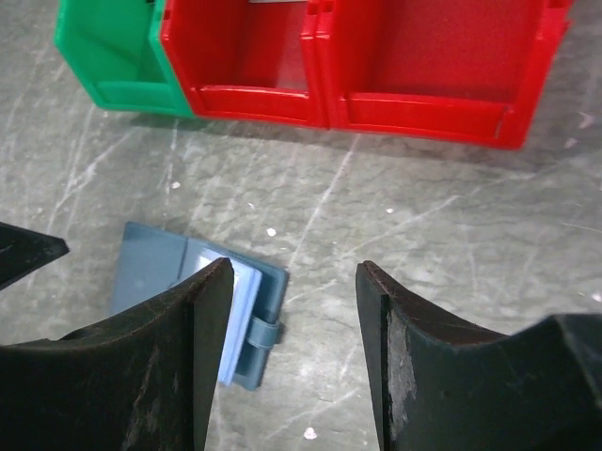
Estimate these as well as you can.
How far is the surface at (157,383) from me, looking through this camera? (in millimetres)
about 77 mm

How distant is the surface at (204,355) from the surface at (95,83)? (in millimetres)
about 320 mm

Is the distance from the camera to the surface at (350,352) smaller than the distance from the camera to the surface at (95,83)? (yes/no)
yes

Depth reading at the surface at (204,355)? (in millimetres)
about 112 mm

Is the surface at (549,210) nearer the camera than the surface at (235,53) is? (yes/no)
yes

